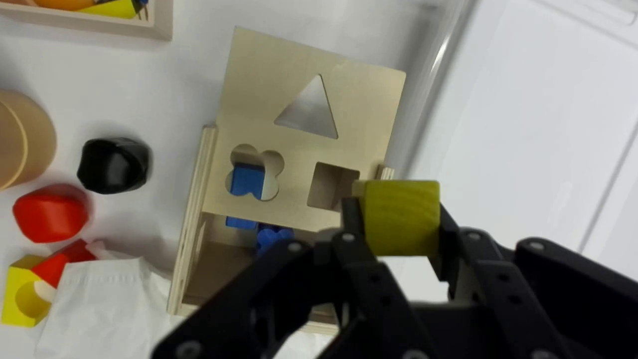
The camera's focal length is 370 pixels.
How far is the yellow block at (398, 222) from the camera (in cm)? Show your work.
Actual size ≈ 3.0 cm
Edge pixels: (398, 180), (398, 256)
Size in pixels = 256 − 180 = 76 px
Depth = focal length × actual size ÷ size in pixels = 370 × 3.0 ÷ 76 = 14.6 cm
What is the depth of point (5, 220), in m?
0.366
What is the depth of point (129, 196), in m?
0.380
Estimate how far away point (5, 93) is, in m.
0.324
